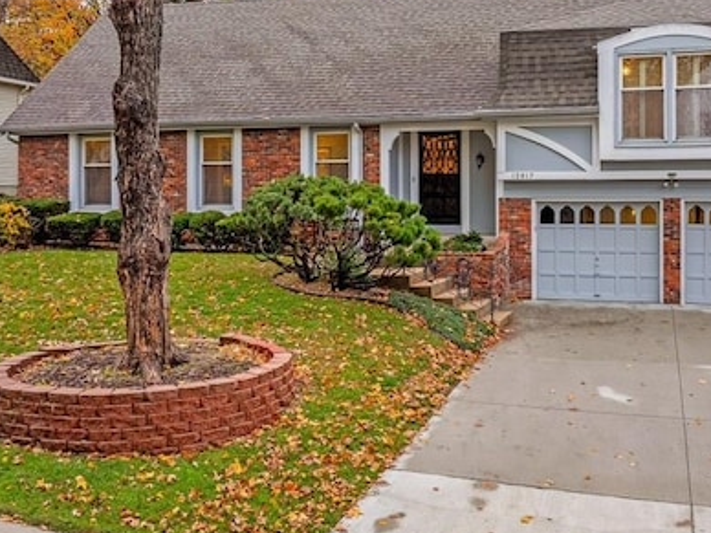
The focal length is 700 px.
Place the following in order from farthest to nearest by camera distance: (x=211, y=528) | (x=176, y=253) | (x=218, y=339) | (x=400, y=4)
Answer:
1. (x=400, y=4)
2. (x=176, y=253)
3. (x=218, y=339)
4. (x=211, y=528)

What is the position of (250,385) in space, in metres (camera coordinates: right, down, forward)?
(-0.79, 0.90, 5.56)

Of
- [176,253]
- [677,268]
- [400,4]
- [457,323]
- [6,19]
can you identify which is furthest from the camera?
[6,19]

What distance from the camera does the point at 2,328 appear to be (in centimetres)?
815

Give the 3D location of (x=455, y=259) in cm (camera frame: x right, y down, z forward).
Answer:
(161, -12, 1115)

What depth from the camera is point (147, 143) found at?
18.8 ft

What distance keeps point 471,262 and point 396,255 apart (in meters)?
2.13

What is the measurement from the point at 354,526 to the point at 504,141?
912 centimetres

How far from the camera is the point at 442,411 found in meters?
6.49

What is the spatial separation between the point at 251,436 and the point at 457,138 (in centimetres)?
997

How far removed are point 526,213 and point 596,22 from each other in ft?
12.4

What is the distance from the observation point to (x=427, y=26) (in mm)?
15376

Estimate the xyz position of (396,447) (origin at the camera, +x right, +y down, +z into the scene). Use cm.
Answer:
(33, 141, 559)

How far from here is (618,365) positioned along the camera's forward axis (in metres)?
7.84

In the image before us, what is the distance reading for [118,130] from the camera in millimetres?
5694

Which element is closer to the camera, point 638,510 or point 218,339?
point 638,510

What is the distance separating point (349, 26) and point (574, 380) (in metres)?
11.4

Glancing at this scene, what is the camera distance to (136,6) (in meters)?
5.56

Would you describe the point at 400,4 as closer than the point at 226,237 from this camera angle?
No

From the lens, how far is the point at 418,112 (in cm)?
1312

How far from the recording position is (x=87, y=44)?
1793 centimetres

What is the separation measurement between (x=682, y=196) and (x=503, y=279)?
338cm

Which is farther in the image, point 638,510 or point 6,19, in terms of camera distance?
point 6,19
